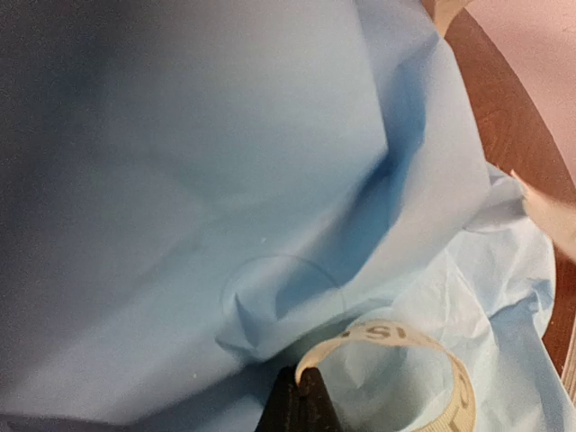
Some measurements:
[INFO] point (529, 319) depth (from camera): 11 cm
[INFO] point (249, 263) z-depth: 9 cm
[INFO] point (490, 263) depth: 11 cm
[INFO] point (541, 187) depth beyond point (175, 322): 21 cm
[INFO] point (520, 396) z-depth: 10 cm
